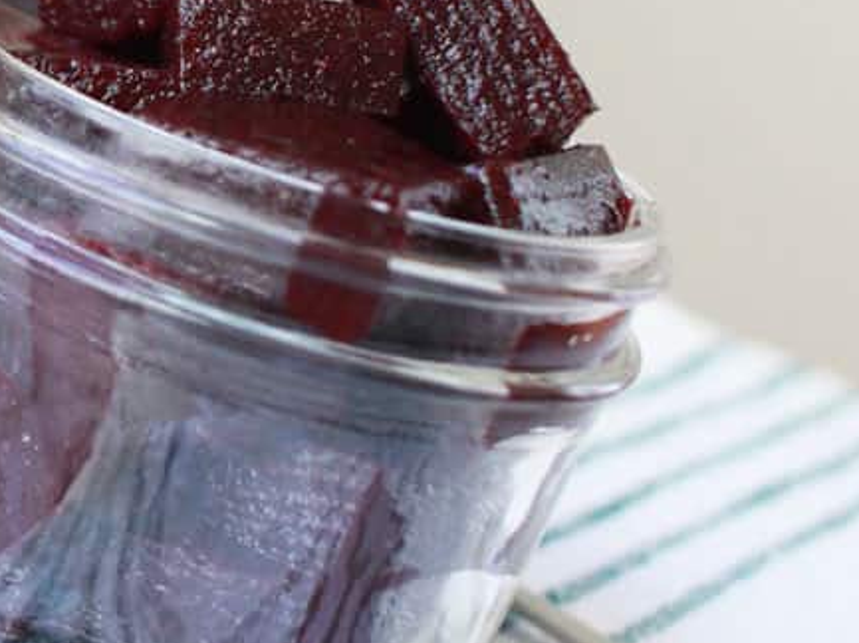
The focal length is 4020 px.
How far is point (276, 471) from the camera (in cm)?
35.4
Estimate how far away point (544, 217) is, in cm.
36.6
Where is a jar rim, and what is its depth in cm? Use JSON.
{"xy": [252, 187], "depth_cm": 35.4}
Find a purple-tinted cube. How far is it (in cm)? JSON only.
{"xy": [475, 42], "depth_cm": 37.7}
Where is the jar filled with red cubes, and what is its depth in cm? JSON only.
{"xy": [227, 330], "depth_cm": 35.4}
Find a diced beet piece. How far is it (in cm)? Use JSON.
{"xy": [225, 572], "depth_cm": 35.6}
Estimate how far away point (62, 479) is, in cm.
35.8
